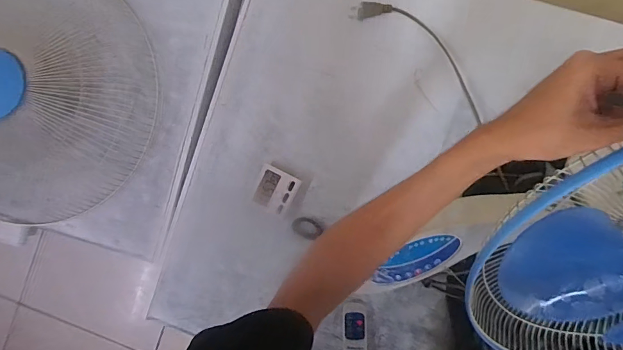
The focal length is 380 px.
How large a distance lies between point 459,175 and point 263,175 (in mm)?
343

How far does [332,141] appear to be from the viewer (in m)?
0.61

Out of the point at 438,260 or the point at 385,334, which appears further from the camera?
the point at 385,334

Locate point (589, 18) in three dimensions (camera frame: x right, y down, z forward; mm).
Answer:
(430, -241, 591)

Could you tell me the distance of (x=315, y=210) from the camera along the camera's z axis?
0.62 meters

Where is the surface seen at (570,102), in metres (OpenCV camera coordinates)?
(0.194, -0.054, 0.286)

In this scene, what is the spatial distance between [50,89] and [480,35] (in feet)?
2.42

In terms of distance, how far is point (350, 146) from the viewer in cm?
61.5

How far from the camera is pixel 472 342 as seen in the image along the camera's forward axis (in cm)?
57.3

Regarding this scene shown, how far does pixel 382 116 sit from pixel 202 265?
1.262 ft

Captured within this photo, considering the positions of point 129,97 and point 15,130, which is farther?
point 15,130

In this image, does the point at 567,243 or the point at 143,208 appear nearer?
the point at 567,243

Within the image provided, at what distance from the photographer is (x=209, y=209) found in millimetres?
641

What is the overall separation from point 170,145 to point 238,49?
0.20 meters

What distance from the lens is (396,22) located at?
0.60 metres

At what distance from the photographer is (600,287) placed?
16.77 inches

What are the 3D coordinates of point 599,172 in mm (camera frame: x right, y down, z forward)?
(228, -2, 303)

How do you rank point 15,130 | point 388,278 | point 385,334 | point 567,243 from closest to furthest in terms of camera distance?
1. point 567,243
2. point 388,278
3. point 385,334
4. point 15,130

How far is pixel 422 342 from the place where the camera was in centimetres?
60.5

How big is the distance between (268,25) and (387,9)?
0.635ft

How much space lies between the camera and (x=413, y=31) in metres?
0.60

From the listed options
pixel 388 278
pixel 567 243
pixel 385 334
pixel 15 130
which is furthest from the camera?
pixel 15 130

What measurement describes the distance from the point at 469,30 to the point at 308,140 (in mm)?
321
